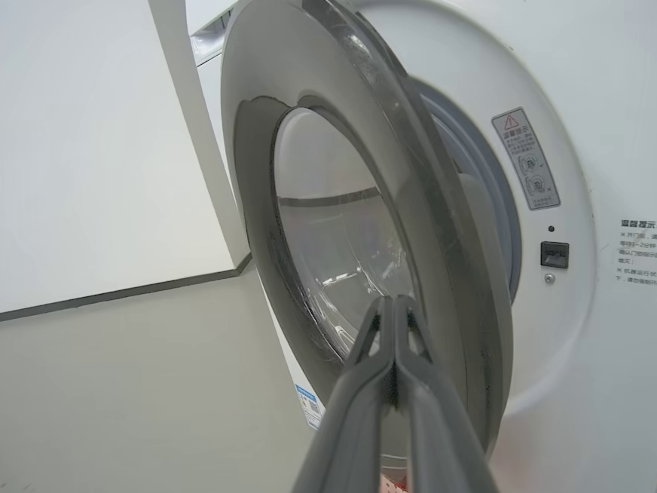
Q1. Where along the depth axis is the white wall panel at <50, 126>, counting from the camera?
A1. about 140.3cm

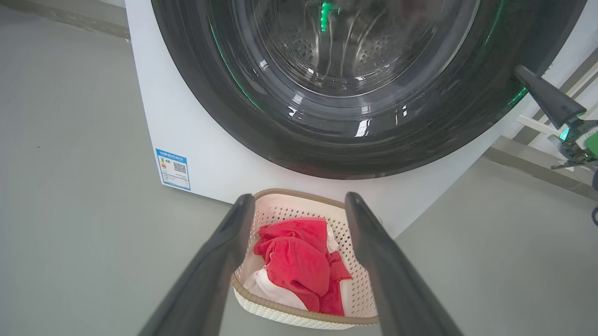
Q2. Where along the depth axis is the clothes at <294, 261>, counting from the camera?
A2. about 33.1cm

